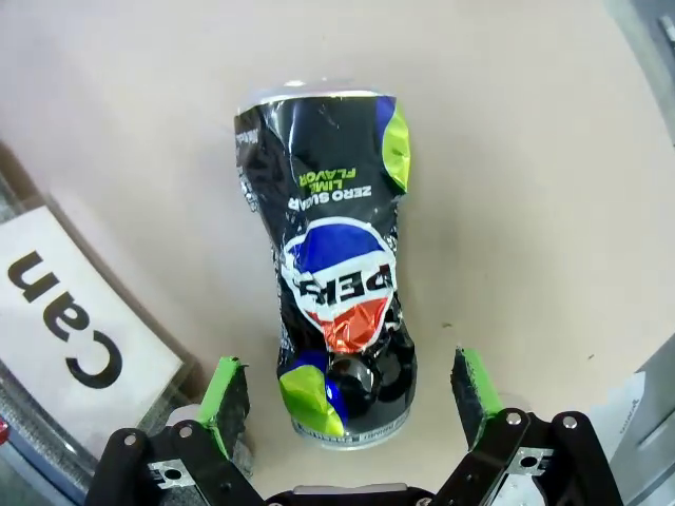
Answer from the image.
what is distance of the surface at (547,173) to the camera
A rough figure will do. Tell me briefly. It's roughly 16 cm from the lens.
how far away is the surface at (23,378) from the surface at (299,369)
A rough figure will do. Tell me briefly. Roughly 11 cm in a straight line.
is the camera less than 30 cm away from the surface at (299,369)
(Y/N) Y
quick q: the surface at (23,378) under 7 cm from the cam? (Y/N) N
Estimate the extra distance from the camera to the surface at (534,134) compared with the surface at (322,144). A rough figure will do. Tell me briefly. Approximately 5 cm.
is the surface at (360,121) nearer to camera compared to the surface at (102,93)
(Y/N) Y
What's the length of the vector from the surface at (360,121) to the surface at (102,93)? A rough figure will do. Tell me briefly. It comes to 13 cm.
